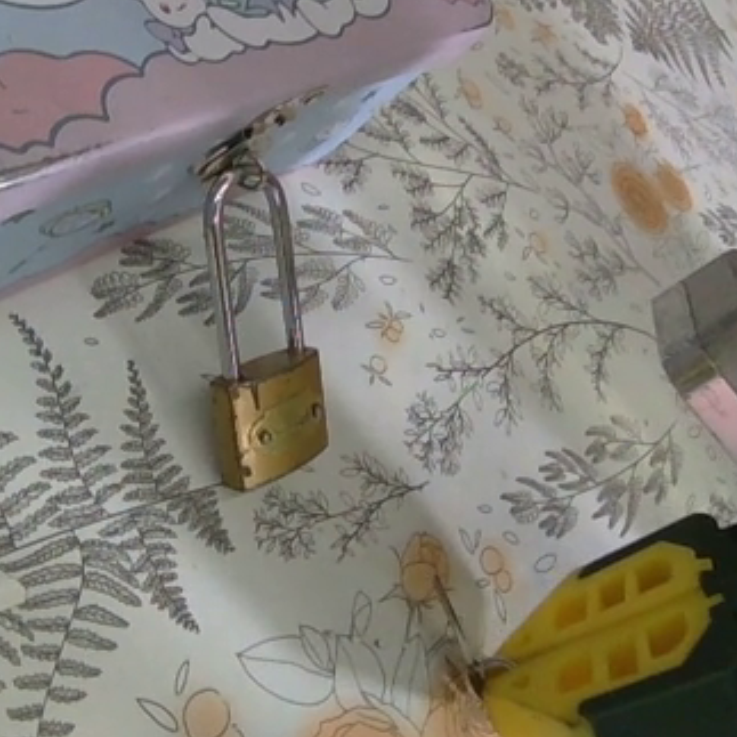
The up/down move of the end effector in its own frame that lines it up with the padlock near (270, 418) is 5.3 cm down.
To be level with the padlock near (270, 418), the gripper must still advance 9.8 cm.
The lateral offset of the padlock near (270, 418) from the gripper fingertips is 2.8 cm to the left.
